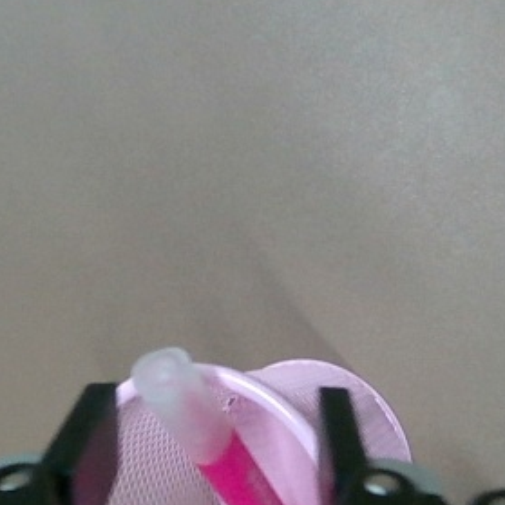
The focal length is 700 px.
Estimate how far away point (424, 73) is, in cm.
27.5
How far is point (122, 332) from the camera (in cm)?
30.6
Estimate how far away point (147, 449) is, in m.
0.23
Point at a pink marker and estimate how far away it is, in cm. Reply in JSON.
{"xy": [171, 386], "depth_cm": 17.4}
